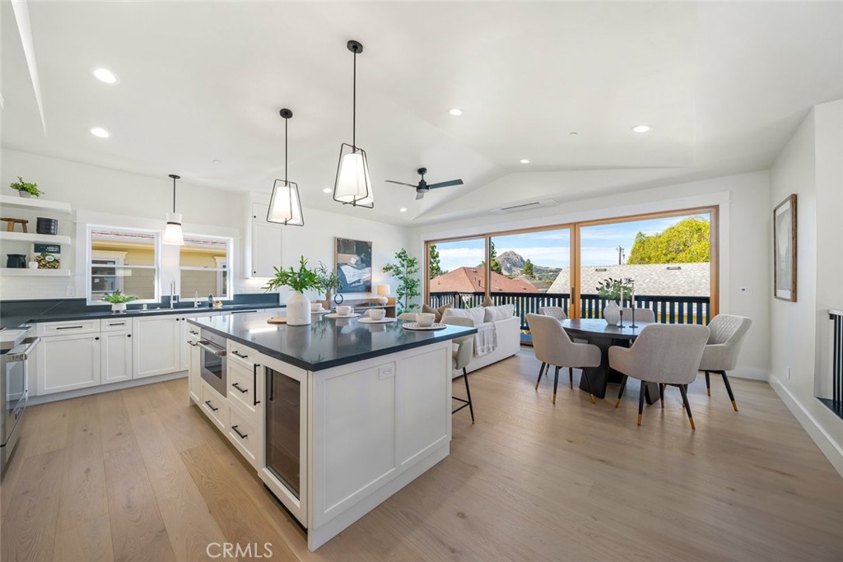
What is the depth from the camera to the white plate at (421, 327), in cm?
241.6
